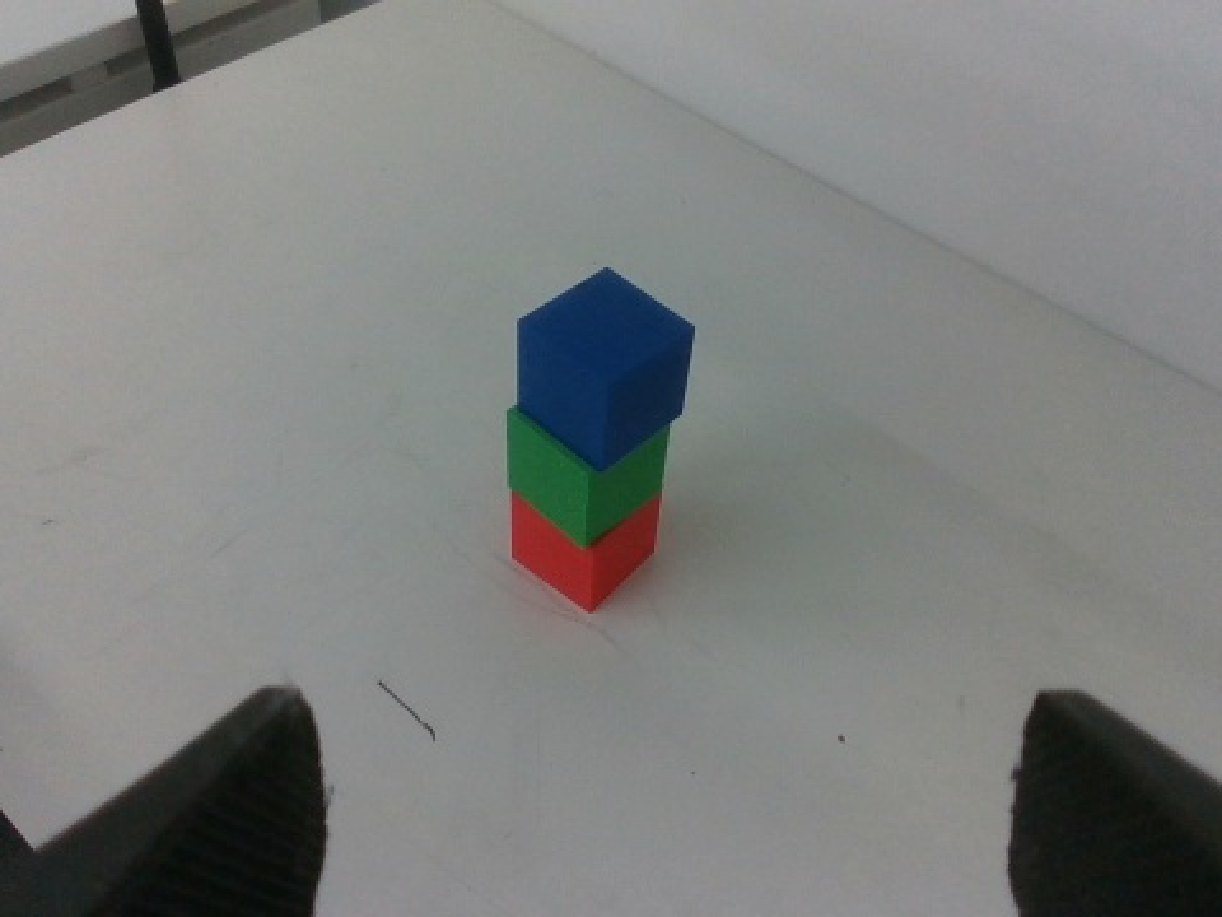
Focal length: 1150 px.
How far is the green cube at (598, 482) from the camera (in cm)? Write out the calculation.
Real size: about 6.9 cm
Edges: (507, 470), (659, 491)
Size in pixels = sqrt((659 - 507)^2 + (491 - 470)^2) = 153 px
Distance from the camera = focal length * real size / size in pixels = 1150 * 6.9 / 153 = 51.9 cm
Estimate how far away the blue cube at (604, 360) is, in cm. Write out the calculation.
Real size: about 7.0 cm
Edges: (548, 432), (654, 298)
Size in pixels = sqrt((654 - 548)^2 + (432 - 298)^2) = 171 px
Distance from the camera = focal length * real size / size in pixels = 1150 * 7.0 / 171 = 47.1 cm
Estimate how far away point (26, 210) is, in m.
0.703
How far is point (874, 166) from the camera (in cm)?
76.4
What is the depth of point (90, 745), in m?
0.486
